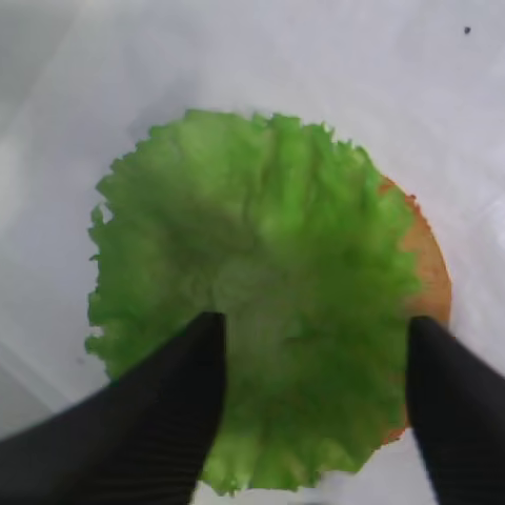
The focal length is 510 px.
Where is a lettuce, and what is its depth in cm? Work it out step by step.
Pixel: (251, 315)
Endpoints: (137, 146), (397, 438)
Apparent size = sqrt((397 - 137)^2 + (438 - 146)^2) = 391 px
Real size: about 11.8 cm
Distance from the camera = focal length * real size / apparent size = 510 * 11.8 / 391 = 15.4 cm
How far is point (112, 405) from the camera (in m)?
0.077
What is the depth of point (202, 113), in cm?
16.2
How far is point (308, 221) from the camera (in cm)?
15.1
